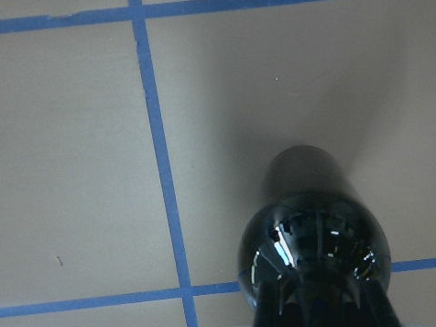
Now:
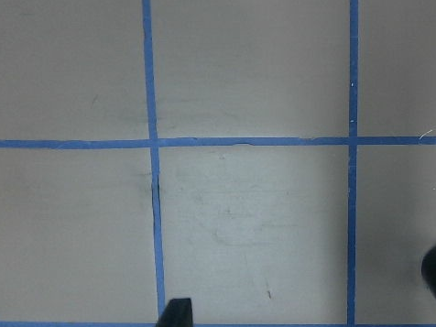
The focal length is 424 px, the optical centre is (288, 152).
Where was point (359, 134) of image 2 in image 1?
[145, 0]
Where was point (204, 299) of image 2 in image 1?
out of view
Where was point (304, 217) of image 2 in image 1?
[85, 142]
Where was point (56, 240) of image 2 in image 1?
out of view
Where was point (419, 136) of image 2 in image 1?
out of view
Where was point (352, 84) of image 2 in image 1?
out of view
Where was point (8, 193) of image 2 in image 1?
out of view
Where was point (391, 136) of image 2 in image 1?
out of view
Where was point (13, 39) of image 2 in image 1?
out of view
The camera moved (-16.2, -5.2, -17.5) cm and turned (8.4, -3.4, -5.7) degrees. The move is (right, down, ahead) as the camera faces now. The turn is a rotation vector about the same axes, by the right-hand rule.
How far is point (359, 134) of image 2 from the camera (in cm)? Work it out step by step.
Same point in image 1: (145, 0)
Lens distortion: small
Without the rotation = (145, 0) rotated by (-8.4, 3.4, 5.7) degrees = (190, 58)
Disparity in x = 190 − 359 = -169 px
Pixels from centre = 190 − 288 = -98 px
Depth = (focal length × move right − pixels from centre × move ahead) / disparity = (424 × (-16.2) − (-98) × (-17.5)) / (-169) = (-6868.8 − 1715) / (-169) = -8583.8 / (-169) = 50.8 cm
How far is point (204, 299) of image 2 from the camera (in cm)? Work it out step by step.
Same point in image 1: out of view, so can't triangulate
Estimated depth ≈ 53.5 cm
